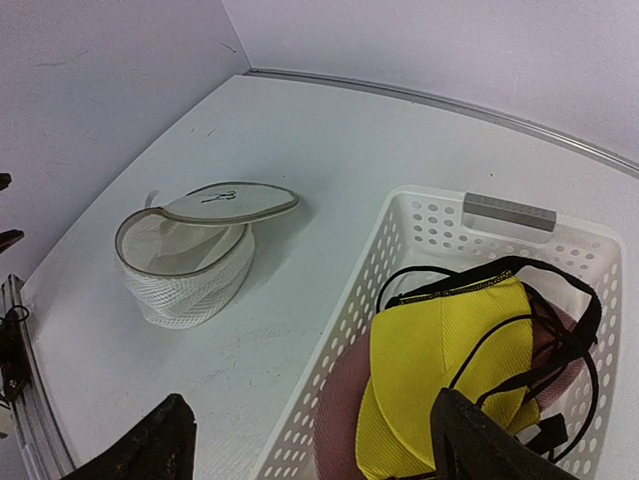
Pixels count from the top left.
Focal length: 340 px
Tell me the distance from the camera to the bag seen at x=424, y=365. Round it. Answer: Roughly 0.22 m from the viewpoint.
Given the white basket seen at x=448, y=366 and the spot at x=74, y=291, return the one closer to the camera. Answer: The white basket seen at x=448, y=366, by the look of it.
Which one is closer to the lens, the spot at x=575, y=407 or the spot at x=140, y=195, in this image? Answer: The spot at x=575, y=407 is closer to the camera.
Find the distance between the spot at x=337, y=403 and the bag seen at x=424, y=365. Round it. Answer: Looks like 0.07 m.
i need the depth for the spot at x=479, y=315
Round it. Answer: Somewhere near 0.22 m.
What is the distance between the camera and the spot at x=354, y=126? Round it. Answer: It's roughly 0.49 m from the lens.
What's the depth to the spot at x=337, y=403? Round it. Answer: Close to 0.22 m.
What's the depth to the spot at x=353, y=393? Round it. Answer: Roughly 0.23 m.
